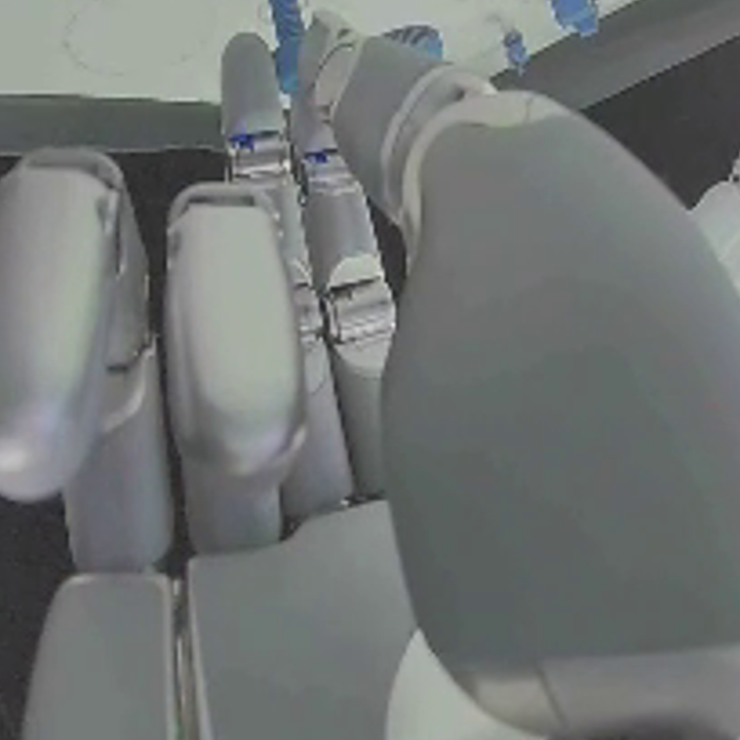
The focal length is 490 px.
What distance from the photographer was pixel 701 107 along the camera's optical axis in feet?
1.800

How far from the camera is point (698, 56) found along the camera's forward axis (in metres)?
0.532

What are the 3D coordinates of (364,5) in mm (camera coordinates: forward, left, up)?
(198, 6, 133)

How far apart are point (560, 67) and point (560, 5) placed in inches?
7.83

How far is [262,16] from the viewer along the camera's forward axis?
0.191m

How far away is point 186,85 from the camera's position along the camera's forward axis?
0.765 feet

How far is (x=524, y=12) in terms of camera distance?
10.03 inches

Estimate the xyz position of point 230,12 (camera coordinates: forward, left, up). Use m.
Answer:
(0.182, 0.064, 0.118)

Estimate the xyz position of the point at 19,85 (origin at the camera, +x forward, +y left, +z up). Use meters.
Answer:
(0.174, 0.162, 0.089)

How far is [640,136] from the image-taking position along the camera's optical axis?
23.66 inches

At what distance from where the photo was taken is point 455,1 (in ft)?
0.728

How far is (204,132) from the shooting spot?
0.303 metres

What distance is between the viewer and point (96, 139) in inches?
10.28
